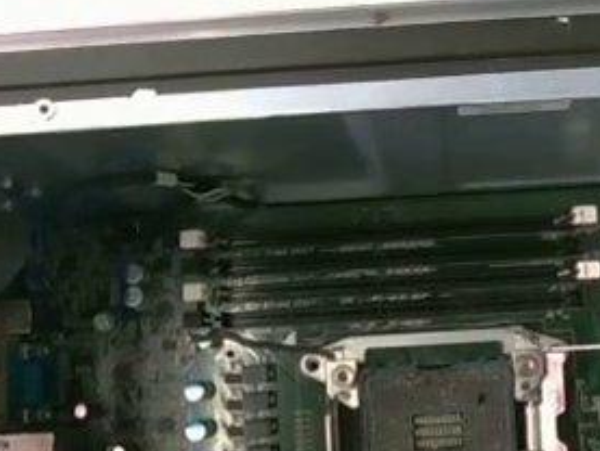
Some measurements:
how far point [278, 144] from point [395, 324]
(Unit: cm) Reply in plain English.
The distance from point [278, 144] to point [395, 324] is 9.5 cm.
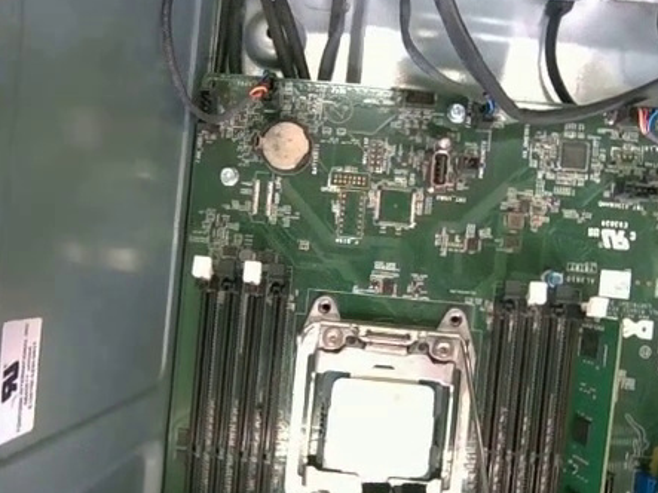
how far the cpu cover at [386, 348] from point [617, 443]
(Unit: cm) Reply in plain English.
The distance from the cpu cover at [386, 348] to point [617, 443] is 10.7 cm.
